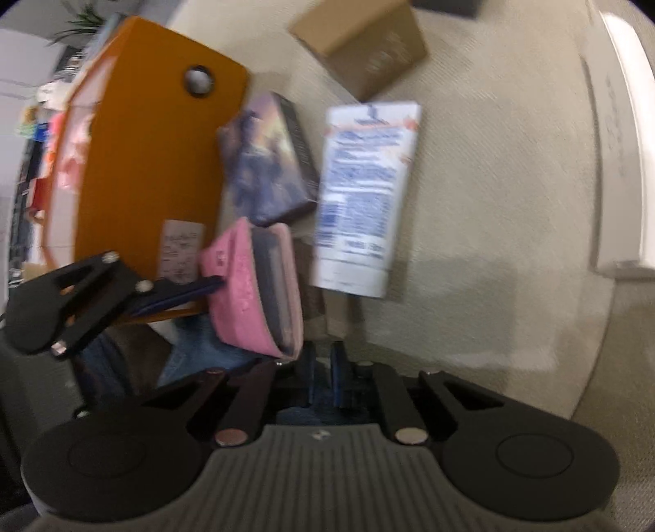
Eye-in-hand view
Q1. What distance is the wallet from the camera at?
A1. about 17.1 cm

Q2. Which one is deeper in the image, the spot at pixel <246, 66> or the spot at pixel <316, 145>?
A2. the spot at pixel <246, 66>

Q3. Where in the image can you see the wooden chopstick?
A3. can't see any wooden chopstick

